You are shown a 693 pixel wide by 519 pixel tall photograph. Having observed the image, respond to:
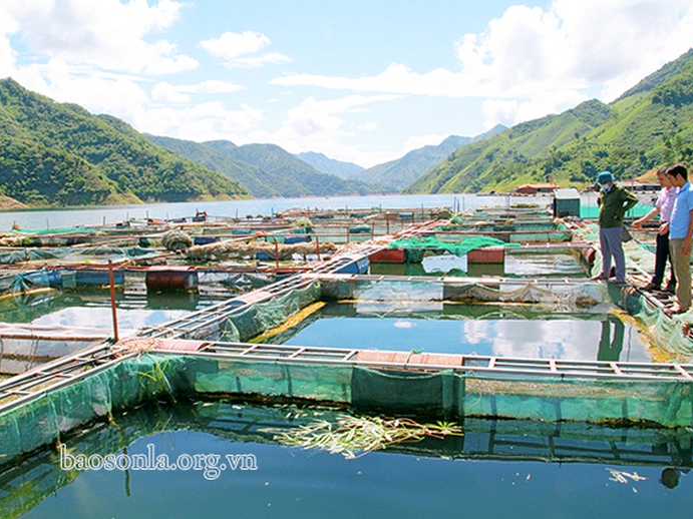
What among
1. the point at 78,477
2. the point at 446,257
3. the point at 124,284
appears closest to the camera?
the point at 78,477

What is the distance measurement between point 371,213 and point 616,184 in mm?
28373

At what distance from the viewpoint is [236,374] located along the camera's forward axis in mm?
5386

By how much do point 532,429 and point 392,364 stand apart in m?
1.37

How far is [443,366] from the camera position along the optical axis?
4952 millimetres

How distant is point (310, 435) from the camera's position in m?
4.69

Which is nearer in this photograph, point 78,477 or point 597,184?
point 78,477

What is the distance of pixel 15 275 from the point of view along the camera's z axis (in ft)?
41.3

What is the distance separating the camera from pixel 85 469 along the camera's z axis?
4.31 m

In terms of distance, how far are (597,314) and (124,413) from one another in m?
7.72

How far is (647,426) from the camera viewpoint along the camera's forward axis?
456 cm

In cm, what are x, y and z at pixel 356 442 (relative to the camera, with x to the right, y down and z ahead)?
(9, 159, 454)

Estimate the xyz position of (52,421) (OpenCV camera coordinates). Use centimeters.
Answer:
(-250, 138, 444)

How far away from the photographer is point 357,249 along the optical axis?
52.3 ft

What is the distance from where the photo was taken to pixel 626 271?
10.2 metres

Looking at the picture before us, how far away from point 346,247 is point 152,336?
1046cm

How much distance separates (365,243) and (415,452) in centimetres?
1335

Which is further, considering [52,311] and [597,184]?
[52,311]

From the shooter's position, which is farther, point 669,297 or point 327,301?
point 327,301

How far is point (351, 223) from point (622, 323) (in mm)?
20425

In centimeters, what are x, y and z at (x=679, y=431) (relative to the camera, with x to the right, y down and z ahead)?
(282, 146, 448)

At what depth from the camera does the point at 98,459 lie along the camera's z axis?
4.45 meters

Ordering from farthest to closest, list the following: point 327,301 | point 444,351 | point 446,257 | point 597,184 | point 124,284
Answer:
point 446,257
point 124,284
point 327,301
point 597,184
point 444,351
